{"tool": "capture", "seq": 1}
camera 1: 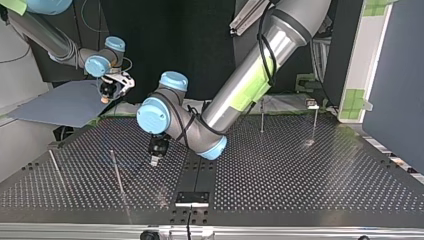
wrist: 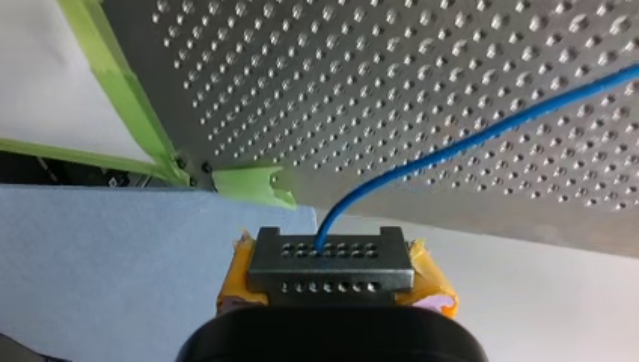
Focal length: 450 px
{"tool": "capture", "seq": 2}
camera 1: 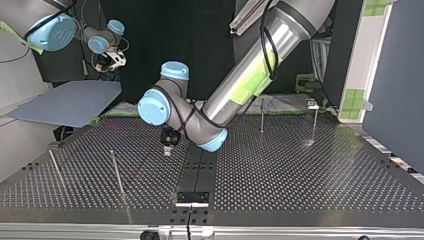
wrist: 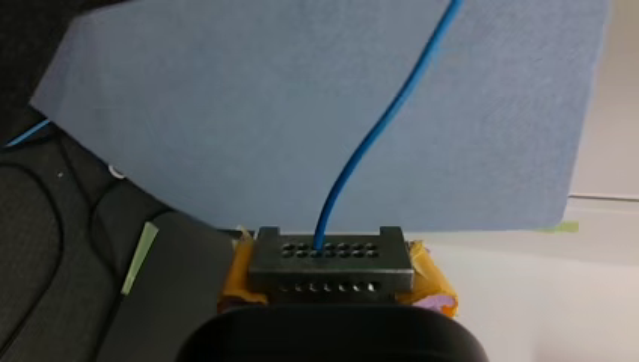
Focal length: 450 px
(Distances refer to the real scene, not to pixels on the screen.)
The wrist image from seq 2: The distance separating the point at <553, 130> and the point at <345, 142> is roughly 245 millimetres.
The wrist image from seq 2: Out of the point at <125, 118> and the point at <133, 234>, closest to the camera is the point at <125, 118>.
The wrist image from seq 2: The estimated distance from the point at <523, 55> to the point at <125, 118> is 468 millimetres.
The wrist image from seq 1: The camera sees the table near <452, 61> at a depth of 286 millimetres.
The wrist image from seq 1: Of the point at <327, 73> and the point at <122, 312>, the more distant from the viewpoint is the point at <122, 312>.
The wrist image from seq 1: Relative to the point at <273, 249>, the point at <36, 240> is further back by 473 millimetres.
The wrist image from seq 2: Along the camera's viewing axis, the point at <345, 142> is 584 millimetres out.
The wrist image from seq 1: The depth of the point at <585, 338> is 717 millimetres.
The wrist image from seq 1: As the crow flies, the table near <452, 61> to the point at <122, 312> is 635 millimetres.
